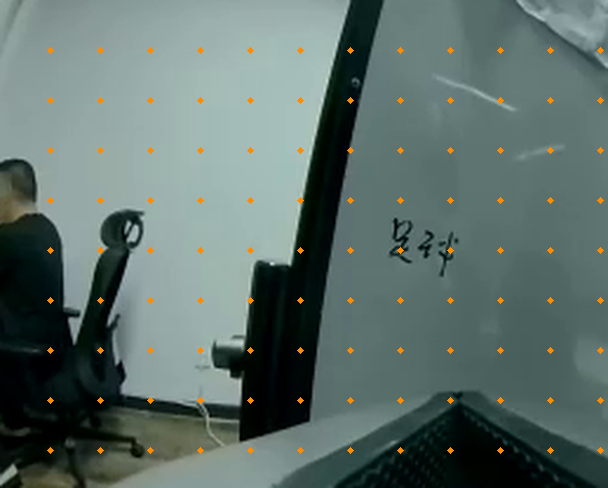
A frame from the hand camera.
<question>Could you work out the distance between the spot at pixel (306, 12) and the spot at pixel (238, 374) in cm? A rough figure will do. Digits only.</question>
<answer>245</answer>
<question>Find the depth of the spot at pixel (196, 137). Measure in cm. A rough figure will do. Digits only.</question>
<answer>208</answer>
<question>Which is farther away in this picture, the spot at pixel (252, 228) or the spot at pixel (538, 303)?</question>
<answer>spot at pixel (252, 228)</answer>
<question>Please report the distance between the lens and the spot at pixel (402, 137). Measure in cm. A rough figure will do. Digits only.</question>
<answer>21</answer>
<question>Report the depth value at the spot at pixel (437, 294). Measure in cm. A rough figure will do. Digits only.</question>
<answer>22</answer>
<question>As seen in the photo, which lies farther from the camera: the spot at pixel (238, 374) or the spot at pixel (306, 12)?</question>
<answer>spot at pixel (306, 12)</answer>
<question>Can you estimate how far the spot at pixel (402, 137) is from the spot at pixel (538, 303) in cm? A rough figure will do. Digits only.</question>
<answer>17</answer>
